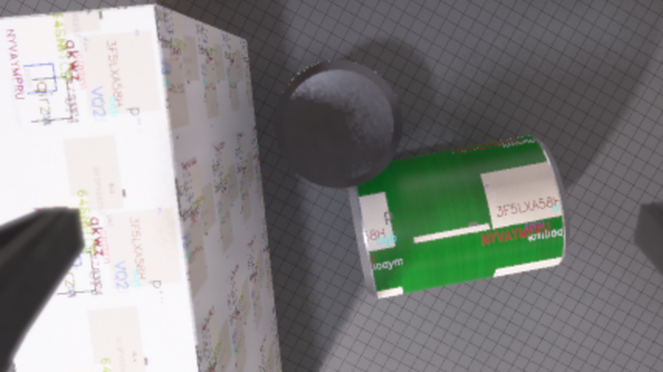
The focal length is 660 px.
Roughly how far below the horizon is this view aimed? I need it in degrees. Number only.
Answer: 81
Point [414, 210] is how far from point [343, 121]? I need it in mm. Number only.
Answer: 88
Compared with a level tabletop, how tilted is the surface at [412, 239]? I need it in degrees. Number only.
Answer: 1
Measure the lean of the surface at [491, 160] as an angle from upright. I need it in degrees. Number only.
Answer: 33
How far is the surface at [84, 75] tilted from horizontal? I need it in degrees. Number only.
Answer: 0
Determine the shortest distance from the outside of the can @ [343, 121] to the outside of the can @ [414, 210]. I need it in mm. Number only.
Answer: 5
